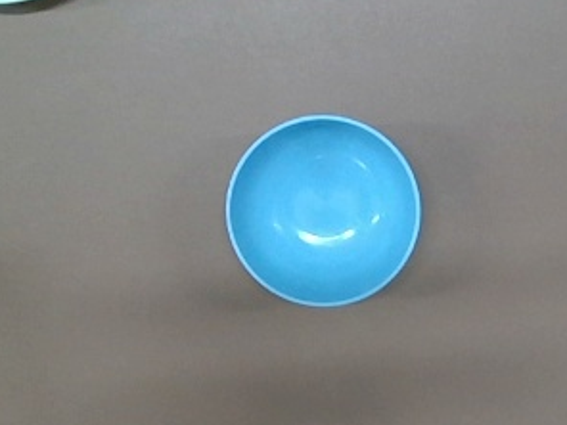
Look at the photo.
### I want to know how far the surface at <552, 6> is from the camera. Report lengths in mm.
about 533 mm

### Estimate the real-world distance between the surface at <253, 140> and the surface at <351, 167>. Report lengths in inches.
about 3.1 in

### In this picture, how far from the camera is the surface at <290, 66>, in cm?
about 55.4 cm

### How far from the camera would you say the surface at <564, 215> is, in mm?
about 553 mm

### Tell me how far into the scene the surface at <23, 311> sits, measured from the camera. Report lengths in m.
about 0.596 m

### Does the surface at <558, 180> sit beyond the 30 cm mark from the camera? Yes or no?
yes

